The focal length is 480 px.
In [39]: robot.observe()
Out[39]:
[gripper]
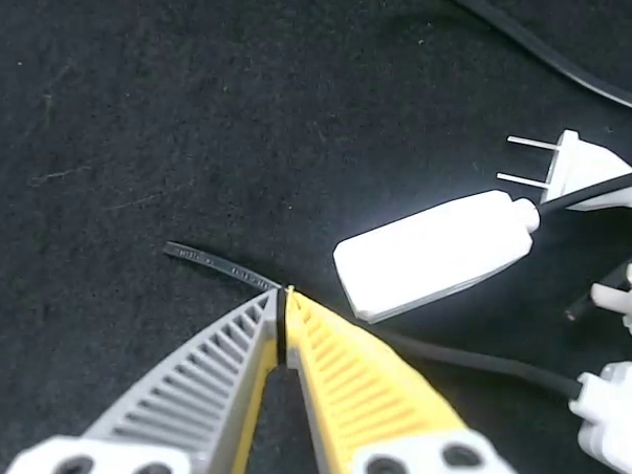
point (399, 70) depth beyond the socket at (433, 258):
1.6 inches
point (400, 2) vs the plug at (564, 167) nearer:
the plug at (564, 167)
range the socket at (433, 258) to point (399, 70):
3.0 inches
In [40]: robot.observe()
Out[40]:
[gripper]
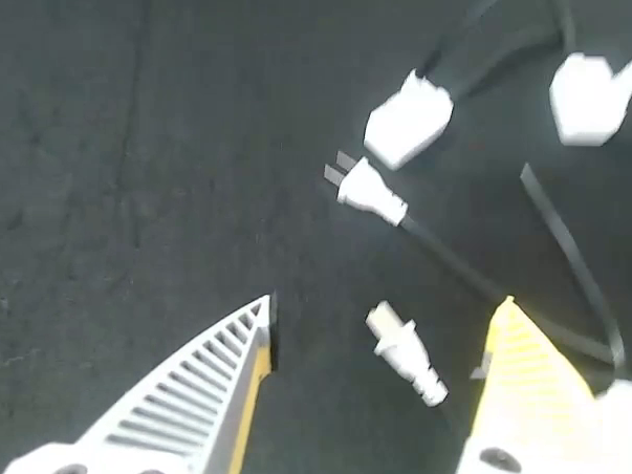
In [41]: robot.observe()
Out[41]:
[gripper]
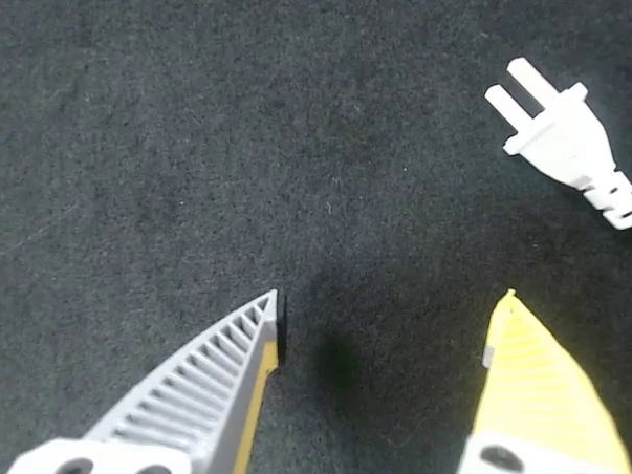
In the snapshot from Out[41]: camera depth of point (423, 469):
5.2 inches
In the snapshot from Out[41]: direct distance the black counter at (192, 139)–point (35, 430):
3.9 inches
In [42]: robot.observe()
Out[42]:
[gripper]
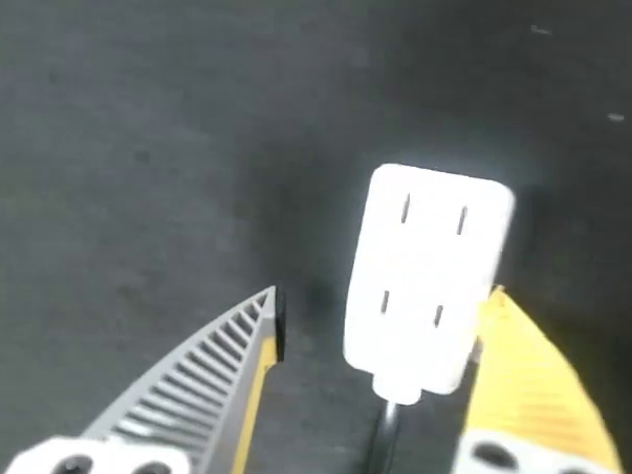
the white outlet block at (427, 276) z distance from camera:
4.2 inches
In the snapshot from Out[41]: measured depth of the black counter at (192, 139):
5.9 inches
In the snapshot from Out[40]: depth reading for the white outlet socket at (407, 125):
10.7 inches
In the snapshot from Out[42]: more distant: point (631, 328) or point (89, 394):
point (89, 394)
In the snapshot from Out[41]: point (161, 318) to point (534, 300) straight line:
4.2 inches
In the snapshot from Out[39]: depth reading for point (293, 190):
6.2 inches
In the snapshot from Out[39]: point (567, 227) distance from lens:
5.9 inches
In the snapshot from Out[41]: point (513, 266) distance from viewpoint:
5.4 inches
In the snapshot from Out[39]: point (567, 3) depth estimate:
6.6 inches
